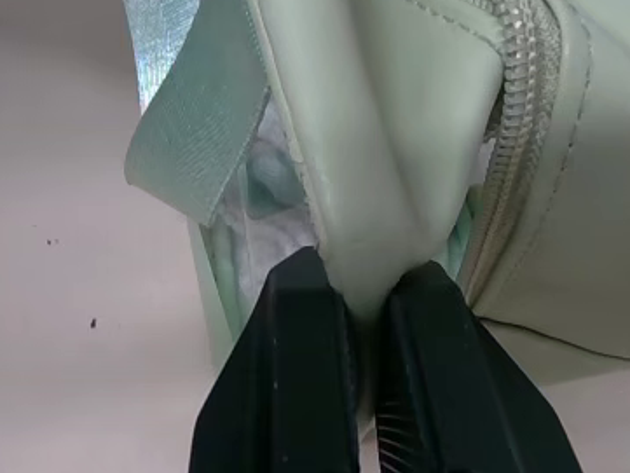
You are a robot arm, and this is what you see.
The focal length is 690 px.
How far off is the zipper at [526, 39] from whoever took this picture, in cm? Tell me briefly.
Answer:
8.6 cm.
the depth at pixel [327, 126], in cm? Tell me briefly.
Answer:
7.4 cm from the camera.
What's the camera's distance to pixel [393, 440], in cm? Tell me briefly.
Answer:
It's roughly 7.6 cm from the lens.
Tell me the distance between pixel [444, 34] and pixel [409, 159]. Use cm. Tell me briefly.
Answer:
Approximately 1.7 cm.
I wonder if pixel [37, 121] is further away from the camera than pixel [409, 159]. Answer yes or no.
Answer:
Yes
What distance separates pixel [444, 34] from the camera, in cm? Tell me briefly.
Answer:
8.7 cm.
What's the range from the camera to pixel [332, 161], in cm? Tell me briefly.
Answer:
I'd estimate 7.4 cm.
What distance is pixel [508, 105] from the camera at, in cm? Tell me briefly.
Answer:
I'd estimate 8.7 cm.
